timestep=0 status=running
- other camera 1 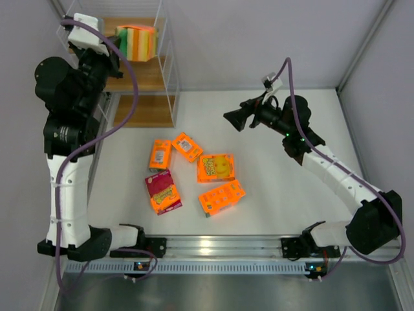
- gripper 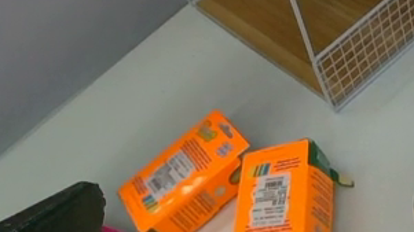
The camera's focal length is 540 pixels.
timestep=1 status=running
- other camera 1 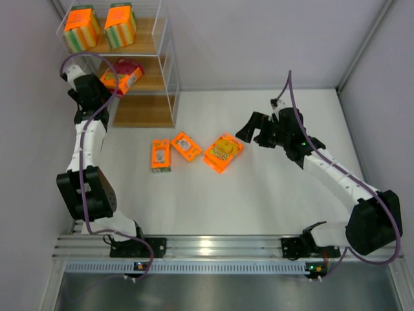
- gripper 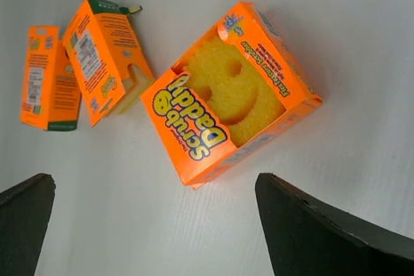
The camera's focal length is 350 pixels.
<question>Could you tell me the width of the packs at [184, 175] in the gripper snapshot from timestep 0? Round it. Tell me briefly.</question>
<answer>It measures about 0.08m.</answer>
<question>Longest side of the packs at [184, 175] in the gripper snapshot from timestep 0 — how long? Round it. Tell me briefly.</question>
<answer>0.13m, roughly.</answer>
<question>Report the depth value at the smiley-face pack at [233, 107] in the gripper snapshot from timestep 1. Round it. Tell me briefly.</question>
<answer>Depth: 0.29m.</answer>
